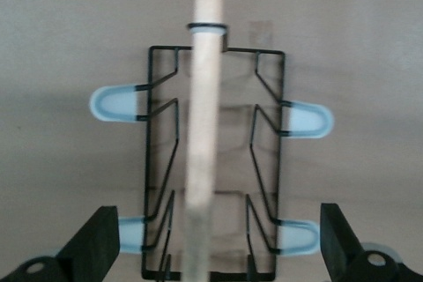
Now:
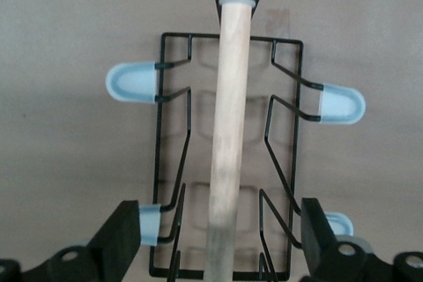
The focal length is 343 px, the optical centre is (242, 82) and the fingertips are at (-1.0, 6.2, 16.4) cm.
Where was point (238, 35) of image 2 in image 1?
[208, 62]
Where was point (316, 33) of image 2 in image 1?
[298, 43]
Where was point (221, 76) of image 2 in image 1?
[193, 99]
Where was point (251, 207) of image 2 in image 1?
[238, 211]
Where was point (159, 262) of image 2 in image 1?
[152, 265]
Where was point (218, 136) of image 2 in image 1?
[191, 154]
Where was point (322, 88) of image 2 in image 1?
[292, 105]
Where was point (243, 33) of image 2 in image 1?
[213, 60]
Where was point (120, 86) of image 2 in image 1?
[103, 107]
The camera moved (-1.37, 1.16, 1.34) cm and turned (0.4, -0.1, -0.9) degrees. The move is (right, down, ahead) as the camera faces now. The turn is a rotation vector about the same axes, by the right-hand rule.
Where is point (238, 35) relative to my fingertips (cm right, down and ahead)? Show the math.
In image 1: (208, 62)
Lens distortion: small
Corrected for the turn = (208, 62) rotated by (-0.4, 0.1, 0.9) degrees = (209, 64)
Shift in x = 209 - 238 = -29 px
Pixels from centre = 209 - 242 = -33 px
Depth = (focal length * move right - pixels from centre * move ahead) / shift = (343 * (-1.37) - (-33) * 1.34) / (-29) = (-469.91 - (-44.22)) / (-29) = -425.69 / (-29) = 14.7 cm
Right of the camera = (x - centre x) * depth / focal length = (238 - 242) * 14.7 / 343 = -0.2 cm
Down from the camera = (y - centre y) * depth / focal length = (35 - 82) * 14.7 / 343 = -2.0 cm
From the fingertips = (right, down, depth) - fingertips = (-0.2, -2.0, 14.7) - (-1.0, 6.2, 16.4) = (0.8, -8.2, -1.7) cm
Between the fingers? no
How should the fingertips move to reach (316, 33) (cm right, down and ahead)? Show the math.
In image 1: (298, 43)
Lens distortion: small
Corrected for the turn = (298, 43) rotated by (-0.4, 0.1, 0.9) degrees = (299, 46)
Shift in x = 299 - 316 = -17 px
Pixels from centre = 299 - 242 = 57 px
Depth = (focal length * move right - pixels from centre * move ahead) / shift = (343 * (-1.37) - 57 * 1.34) / (-17) = (-469.91 - 76.38) / (-17) = -546.29 / (-17) = 32.1 cm
Right of the camera = (x - centre x) * depth / focal length = (316 - 242) * 32.1 / 343 = 6.9 cm
Down from the camera = (y - centre y) * depth / focal length = (33 - 82) * 32.1 / 343 = -4.6 cm
From the fingertips = (right, down, depth) - fingertips = (6.9, -4.6, 32.1) - (-1.0, 6.2, 16.4) = (7.9, -10.8, 15.7) cm
Between the fingers? no
